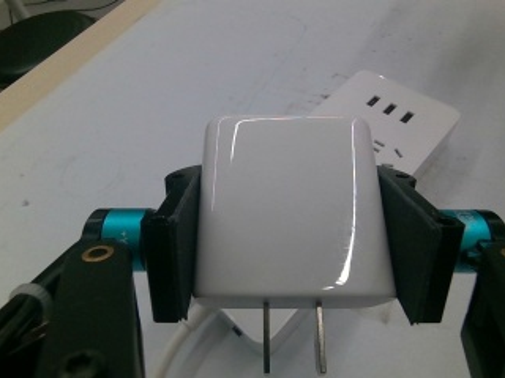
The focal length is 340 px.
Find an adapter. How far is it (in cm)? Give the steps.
Position in the image: (294, 241)
Opposite edges: (198, 244), (385, 244)
Size in pixels = 385 - 198 = 187 px
Physical size ~ 4.2 cm
Distance = focal length * physical size / size in pixels = 340 * 4.2 / 187 = 7.6 cm
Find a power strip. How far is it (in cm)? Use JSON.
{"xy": [412, 122], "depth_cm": 24.5}
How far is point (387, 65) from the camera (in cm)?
32.9
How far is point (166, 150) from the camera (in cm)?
28.8
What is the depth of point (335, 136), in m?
0.085
